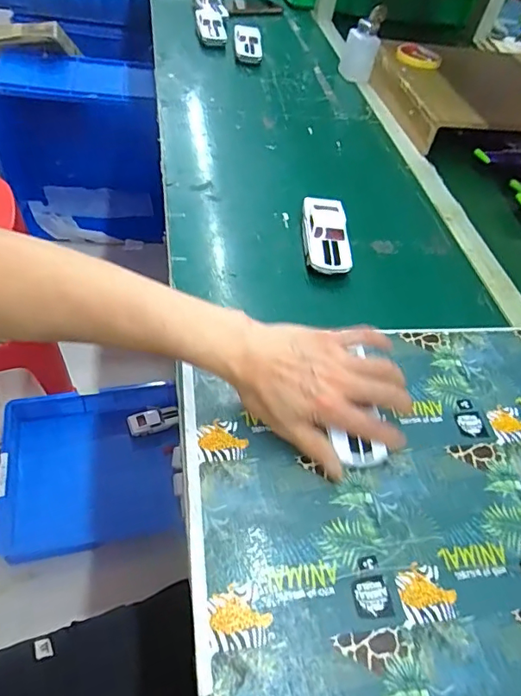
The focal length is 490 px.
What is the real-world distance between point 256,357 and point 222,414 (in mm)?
89

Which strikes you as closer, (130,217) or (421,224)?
(421,224)

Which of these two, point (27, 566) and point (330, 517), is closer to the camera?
point (330, 517)

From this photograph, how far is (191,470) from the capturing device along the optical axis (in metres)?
0.412

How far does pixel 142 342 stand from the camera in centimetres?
37.9

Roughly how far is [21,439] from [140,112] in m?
0.982

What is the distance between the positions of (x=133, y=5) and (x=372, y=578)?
2229 millimetres

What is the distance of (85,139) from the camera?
1556 mm

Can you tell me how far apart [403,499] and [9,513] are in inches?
38.08

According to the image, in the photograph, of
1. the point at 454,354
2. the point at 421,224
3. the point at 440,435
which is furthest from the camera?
the point at 421,224

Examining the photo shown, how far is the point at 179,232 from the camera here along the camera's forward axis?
0.622 meters

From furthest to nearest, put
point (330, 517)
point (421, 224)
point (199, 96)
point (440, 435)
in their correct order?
point (199, 96) → point (421, 224) → point (440, 435) → point (330, 517)

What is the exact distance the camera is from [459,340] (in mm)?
557

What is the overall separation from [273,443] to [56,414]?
94.2 centimetres

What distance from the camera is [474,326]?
0.581 meters

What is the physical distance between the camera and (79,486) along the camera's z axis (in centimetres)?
114.3

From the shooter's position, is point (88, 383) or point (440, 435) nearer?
point (440, 435)

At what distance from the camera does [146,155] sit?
1652 millimetres

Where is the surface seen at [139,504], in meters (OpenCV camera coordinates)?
(-0.278, 0.359, 1.121)

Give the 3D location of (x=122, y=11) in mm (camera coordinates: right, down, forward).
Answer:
(-539, -1309, 1906)

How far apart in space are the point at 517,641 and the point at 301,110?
82.5 cm

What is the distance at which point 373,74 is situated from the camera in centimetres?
94.5

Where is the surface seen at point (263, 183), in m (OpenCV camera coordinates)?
(0.004, -0.242, 0.719)
